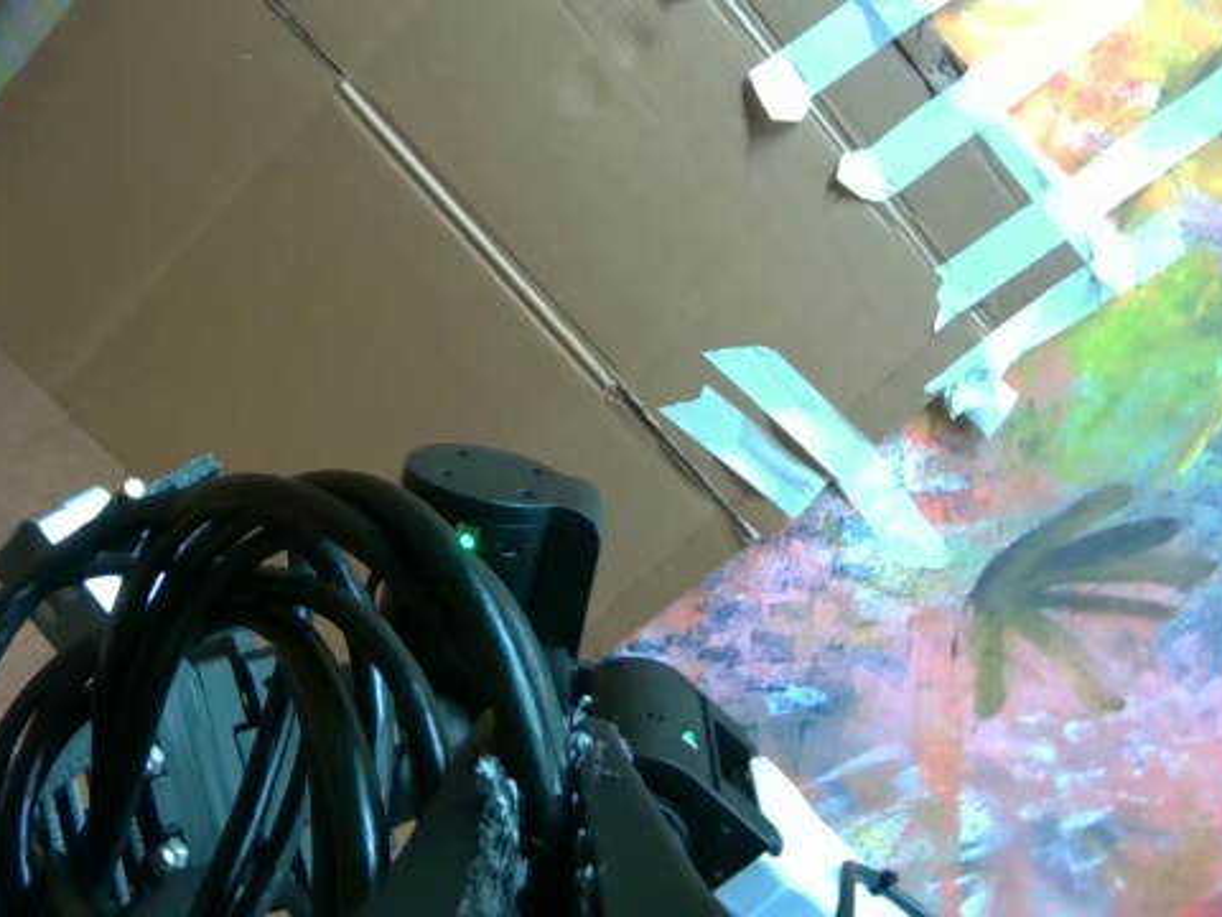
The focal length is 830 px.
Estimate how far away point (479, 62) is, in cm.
74.2
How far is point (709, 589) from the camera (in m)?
0.888
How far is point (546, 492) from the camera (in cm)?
27.4
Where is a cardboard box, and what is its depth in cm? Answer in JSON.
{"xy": [344, 230], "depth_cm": 78.8}
